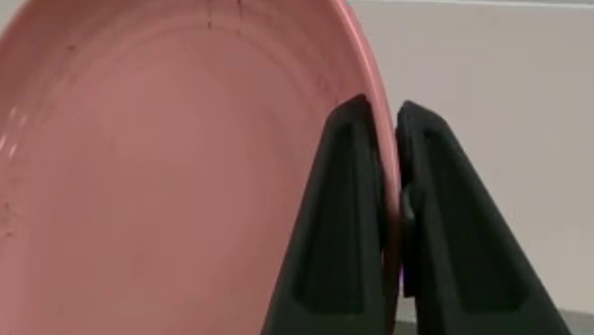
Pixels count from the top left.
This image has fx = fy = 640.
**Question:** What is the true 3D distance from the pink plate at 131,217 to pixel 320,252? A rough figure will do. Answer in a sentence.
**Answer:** Measured in 3D, the distance from the pink plate at 131,217 to pixel 320,252 is 10 cm.

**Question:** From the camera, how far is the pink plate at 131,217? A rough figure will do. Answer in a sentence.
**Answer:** The photo places the pink plate at 131,217 at a depth of 18 cm.

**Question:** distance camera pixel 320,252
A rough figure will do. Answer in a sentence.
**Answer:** The depth of pixel 320,252 is 9 cm.

